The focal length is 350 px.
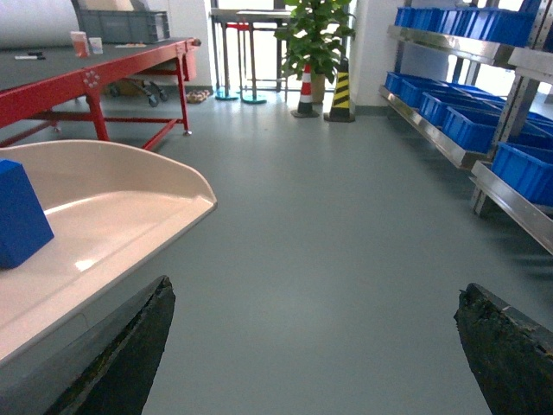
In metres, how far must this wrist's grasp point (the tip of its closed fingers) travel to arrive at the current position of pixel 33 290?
0.221

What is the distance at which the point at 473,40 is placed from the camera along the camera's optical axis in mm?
1867

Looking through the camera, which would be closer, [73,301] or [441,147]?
[73,301]

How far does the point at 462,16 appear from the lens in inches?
81.54

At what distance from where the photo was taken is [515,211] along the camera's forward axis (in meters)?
1.525

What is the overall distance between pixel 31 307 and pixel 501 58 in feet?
6.781

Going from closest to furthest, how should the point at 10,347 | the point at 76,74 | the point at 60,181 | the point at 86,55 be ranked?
the point at 10,347 → the point at 60,181 → the point at 76,74 → the point at 86,55

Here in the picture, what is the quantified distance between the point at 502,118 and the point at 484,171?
0.311m

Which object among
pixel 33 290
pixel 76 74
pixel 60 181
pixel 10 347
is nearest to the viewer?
pixel 10 347

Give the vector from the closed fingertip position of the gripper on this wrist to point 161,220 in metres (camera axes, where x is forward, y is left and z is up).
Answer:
(0.193, 0.113, 0.017)

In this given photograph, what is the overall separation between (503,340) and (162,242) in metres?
0.237

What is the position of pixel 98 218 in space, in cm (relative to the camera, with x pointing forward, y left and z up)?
(29.9, 16.1, -0.3)

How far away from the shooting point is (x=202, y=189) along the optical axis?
1.046 ft

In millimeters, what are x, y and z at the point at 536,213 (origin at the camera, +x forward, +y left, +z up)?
(1408, -1038, 5)

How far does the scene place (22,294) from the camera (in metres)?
0.227

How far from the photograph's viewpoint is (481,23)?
1.849 metres

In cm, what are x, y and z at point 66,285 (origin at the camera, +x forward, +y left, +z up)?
(22.0, 13.9, -4.6)

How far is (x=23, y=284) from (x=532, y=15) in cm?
224.6

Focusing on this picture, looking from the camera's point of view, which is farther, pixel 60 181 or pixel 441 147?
pixel 441 147

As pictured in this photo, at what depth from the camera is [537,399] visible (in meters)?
0.069

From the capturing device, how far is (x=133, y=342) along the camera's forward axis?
0.076 m

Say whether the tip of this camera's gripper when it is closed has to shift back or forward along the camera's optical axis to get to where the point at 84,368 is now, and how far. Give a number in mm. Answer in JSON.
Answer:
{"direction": "back", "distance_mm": 37}

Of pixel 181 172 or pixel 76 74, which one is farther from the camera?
pixel 76 74

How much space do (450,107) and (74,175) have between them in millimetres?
2427

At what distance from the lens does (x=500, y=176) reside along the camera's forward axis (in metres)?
1.662

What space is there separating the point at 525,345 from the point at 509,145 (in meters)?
1.906

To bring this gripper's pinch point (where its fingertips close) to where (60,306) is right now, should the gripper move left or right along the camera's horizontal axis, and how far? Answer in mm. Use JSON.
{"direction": "left", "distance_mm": 145}
